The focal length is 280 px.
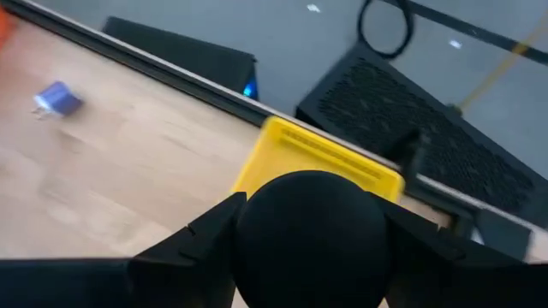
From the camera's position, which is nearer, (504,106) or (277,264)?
(277,264)

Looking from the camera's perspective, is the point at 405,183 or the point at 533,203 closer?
the point at 405,183

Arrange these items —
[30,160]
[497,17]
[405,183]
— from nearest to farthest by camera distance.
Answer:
[405,183] < [30,160] < [497,17]

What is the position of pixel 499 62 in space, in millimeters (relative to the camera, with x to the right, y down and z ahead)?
(1046, -441, 1286)

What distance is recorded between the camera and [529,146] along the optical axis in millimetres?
1194

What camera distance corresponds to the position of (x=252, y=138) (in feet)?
1.146

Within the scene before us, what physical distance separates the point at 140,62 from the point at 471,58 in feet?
4.843

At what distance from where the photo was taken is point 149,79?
36.7 cm

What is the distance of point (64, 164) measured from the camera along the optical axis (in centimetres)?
34.1

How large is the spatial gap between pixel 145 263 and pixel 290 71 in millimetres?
1316

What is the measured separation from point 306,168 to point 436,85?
1.206m

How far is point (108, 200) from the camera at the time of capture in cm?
33.1

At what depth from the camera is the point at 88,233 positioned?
0.322 meters

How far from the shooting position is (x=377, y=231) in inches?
3.05

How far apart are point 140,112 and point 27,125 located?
0.471 feet

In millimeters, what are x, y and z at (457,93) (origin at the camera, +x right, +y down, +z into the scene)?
(825, -289, 1250)

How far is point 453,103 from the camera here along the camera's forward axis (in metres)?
1.239
